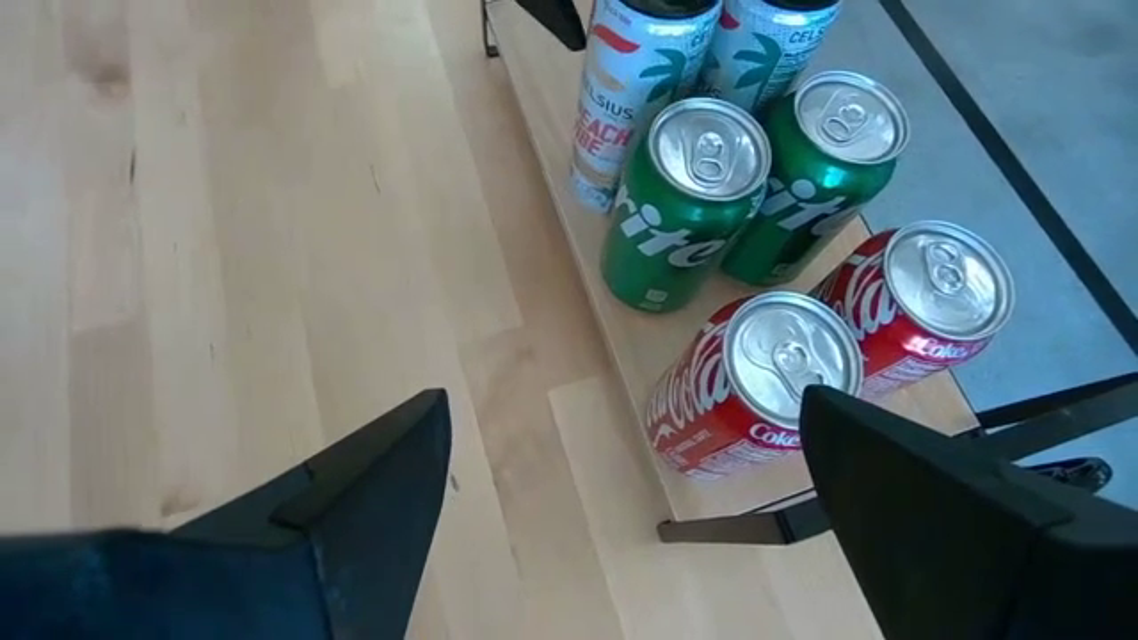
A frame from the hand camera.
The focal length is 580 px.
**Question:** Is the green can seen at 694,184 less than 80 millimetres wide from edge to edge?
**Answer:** Yep

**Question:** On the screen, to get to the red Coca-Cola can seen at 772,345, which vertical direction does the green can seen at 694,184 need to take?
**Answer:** down

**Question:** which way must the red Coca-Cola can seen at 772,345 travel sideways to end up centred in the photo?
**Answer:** left

